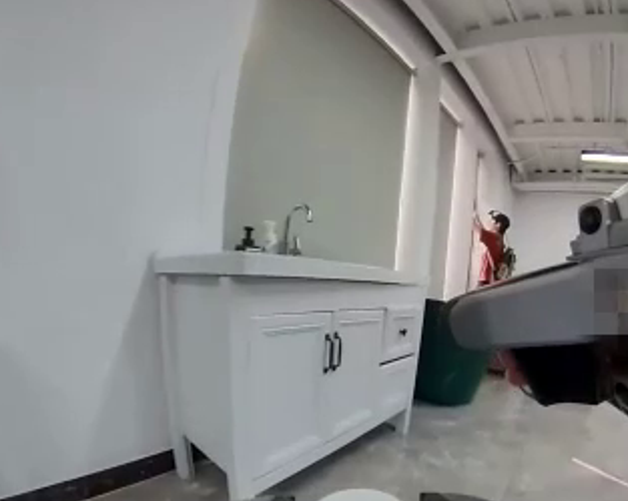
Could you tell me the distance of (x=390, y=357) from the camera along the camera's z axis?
113.7 centimetres

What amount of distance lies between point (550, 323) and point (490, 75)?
3687mm

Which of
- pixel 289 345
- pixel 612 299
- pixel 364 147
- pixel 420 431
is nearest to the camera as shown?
pixel 612 299

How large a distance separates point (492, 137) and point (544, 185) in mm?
1530

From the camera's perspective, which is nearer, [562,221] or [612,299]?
[612,299]

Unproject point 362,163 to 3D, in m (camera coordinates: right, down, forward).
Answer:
(0.302, -0.577, 2.022)

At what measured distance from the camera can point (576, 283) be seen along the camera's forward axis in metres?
0.10

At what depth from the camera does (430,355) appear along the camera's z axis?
1.65 metres

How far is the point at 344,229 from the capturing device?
1.88 m

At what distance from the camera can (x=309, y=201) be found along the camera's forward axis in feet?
5.46

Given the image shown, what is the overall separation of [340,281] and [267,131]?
91.3 centimetres

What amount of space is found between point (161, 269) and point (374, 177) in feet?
5.17

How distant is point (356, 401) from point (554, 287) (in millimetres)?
1031

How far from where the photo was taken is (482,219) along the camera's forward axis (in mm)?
3779

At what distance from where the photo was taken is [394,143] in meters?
2.33

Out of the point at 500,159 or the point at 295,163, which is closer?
the point at 295,163

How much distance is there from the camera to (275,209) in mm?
1500

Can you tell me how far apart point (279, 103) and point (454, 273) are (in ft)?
8.61

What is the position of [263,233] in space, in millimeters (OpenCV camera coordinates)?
(-199, -70, 1243)

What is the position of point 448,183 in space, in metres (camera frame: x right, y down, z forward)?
(1.405, -0.777, 3.155)

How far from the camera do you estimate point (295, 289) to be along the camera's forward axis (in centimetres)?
79.2

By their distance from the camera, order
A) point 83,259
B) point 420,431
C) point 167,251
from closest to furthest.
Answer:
1. point 83,259
2. point 167,251
3. point 420,431

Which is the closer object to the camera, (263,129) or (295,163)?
(263,129)
